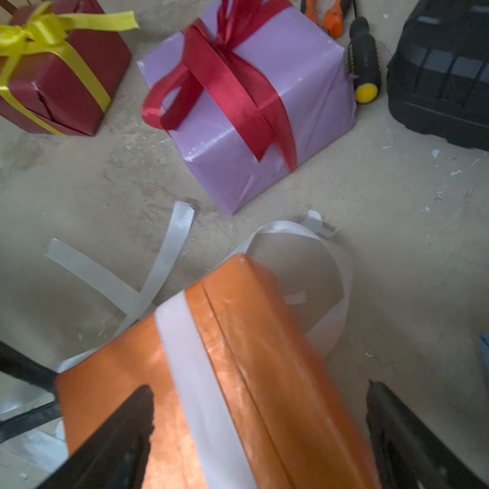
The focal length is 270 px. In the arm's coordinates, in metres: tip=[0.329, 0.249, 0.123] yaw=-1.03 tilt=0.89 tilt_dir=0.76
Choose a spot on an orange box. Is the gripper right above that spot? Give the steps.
Orange box: pixel (305, 445)
Spot straight below the gripper: (280, 392)
Offset right in the image: about 0.010 m
Offset up in the image: about -0.018 m
Image right, in the arm's axes = (cos(yaw), sin(yaw)) = (cos(-1.03), sin(-1.03)) = (0.515, -0.857)
Image up, in the arm's axes = (-sin(yaw), cos(yaw)) = (0.857, 0.515)
Move = offset right * image right + offset up * image up = 0.010 * (0.515, -0.857) + (-0.018) * (0.857, 0.515) = (-0.010, -0.018) m
Target = tip + move = (0.329, 0.249) + (-0.010, -0.018) = (0.319, 0.231) m
Length of the move = sqrt((-0.010)^2 + (-0.018)^2) = 0.021 m
Lined up (within 0.02 m)? 0.021 >= 0.02, so no
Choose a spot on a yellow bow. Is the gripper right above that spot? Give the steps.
Yellow bow: pixel (12, 41)
Spot straight below the gripper: (280, 392)
Offset right in the image: about -0.301 m
Offset up in the image: about 0.328 m
Image right, in the arm's axes = (cos(yaw), sin(yaw)) = (cos(-1.03), sin(-1.03)) = (0.515, -0.857)
Image up, in the arm's axes = (-sin(yaw), cos(yaw)) = (0.857, 0.515)
Move = offset right * image right + offset up * image up = -0.301 * (0.515, -0.857) + 0.328 * (0.857, 0.515) = (0.126, 0.427) m
Target = tip + move = (0.329, 0.249) + (0.126, 0.427) = (0.455, 0.676) m
Length of the move = sqrt(0.126^2 + 0.427^2) = 0.445 m
Lined up (within 0.02 m)? 0.445 >= 0.02, so no
